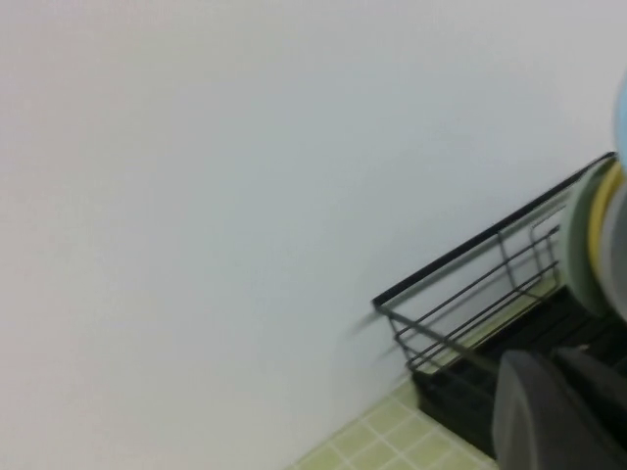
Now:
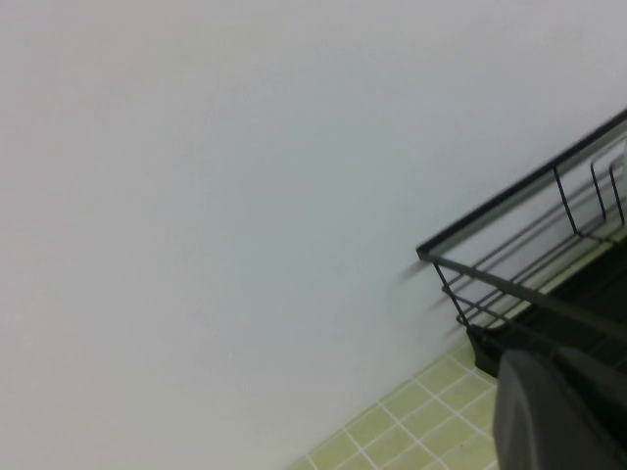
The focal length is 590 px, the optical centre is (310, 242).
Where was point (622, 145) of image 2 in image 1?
[560, 213]
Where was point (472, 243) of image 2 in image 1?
[422, 296]
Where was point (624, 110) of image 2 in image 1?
[563, 183]
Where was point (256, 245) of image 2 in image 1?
[226, 294]
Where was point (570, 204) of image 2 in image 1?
[511, 264]
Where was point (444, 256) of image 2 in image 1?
[395, 309]
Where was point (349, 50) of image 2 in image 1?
[324, 122]
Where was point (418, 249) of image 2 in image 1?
[374, 300]
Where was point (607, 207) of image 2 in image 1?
[545, 267]
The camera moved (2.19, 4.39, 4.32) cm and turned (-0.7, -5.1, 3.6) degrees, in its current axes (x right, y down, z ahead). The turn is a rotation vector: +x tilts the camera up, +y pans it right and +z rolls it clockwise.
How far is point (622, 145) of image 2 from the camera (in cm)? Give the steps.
Match in image 1: (560, 213)
Lens distortion: small
With the camera's turn undone = (560, 213) rotated by (0.7, 5.1, -3.6) degrees = (622, 186)
Parallax in y = 186 − 145 = 41 px
Pixels from centre = 186 − 242 = -56 px
Depth = (focal length × move down − pixels from centre × move ahead) ÷ parallax = (590 × 4.39 − (-56) × 4.32) ÷ 41 = (2590.1 − (-241.92)) ÷ 41 = 2832.02 ÷ 41 = 69.1 cm
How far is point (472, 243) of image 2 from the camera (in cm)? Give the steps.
Match in image 1: (422, 296)
Lens distortion: small
With the camera's turn undone = (422, 296) rotated by (0.7, 5.1, -3.6) degrees = (480, 281)
Parallax in y = 281 − 243 = 38 px
Pixels from centre = 281 − 242 = 39 px
Depth = (focal length × move down − pixels from centre × move ahead) ÷ parallax = (590 × 4.39 − 39 × 4.32) ÷ 38 = (2590.1 − 168.48) ÷ 38 = 2421.62 ÷ 38 = 63.7 cm
